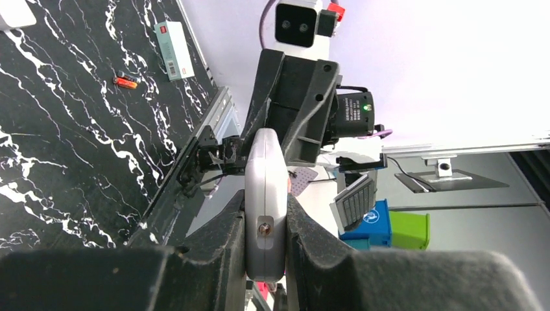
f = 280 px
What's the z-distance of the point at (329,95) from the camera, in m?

Somewhere near 0.260 m.

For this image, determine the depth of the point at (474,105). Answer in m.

Its depth is about 0.780 m.

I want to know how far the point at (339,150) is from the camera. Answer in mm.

Close to 500 mm.

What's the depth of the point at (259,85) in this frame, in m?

0.258 m.

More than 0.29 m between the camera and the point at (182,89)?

yep

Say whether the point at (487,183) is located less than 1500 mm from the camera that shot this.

yep

